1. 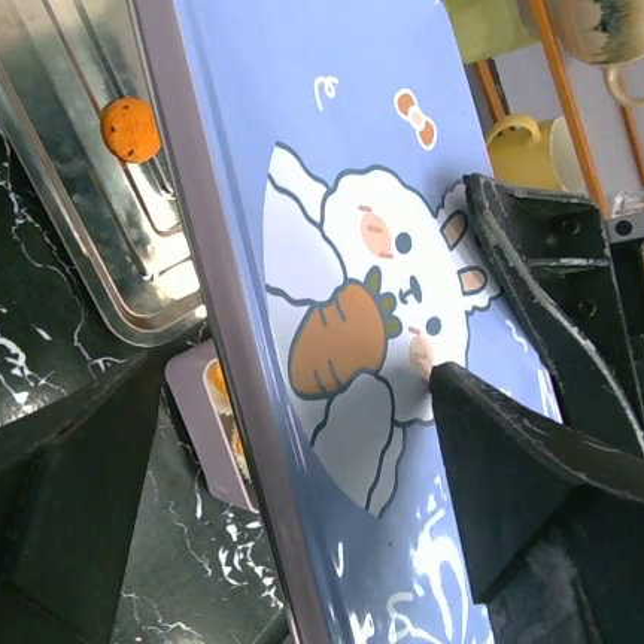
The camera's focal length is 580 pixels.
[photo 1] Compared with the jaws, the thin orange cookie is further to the left in the image.
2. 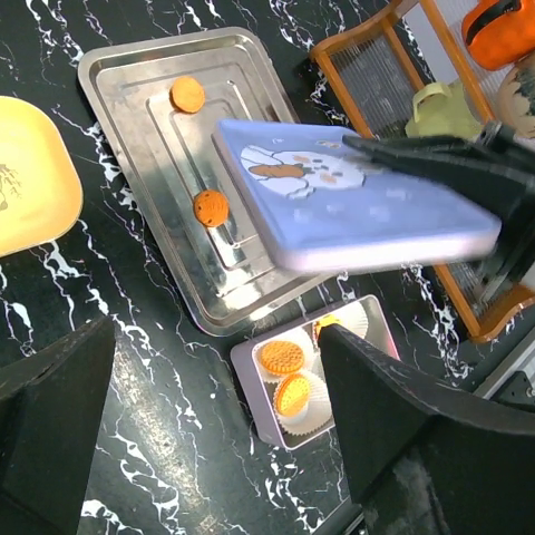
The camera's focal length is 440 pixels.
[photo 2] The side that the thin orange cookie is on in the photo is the left.
